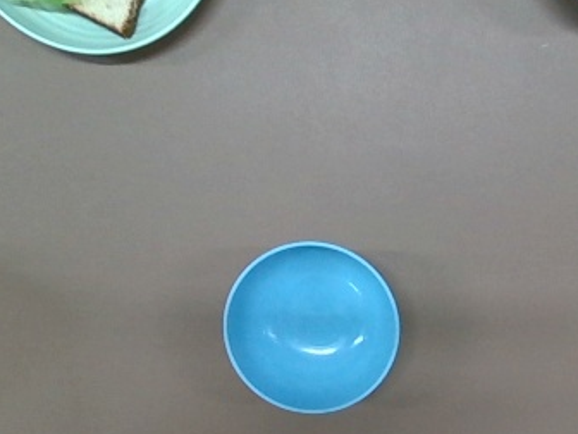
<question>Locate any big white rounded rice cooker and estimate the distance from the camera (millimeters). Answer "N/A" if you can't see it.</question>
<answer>N/A</answer>
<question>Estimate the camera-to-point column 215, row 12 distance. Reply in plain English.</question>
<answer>The depth is 544 millimetres.</answer>
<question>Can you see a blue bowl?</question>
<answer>Yep.</answer>
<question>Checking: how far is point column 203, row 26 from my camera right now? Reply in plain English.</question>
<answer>Looks like 546 millimetres.</answer>
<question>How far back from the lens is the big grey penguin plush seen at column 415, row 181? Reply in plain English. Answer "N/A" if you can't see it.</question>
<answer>N/A</answer>
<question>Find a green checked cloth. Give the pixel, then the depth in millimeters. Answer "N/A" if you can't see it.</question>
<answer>N/A</answer>
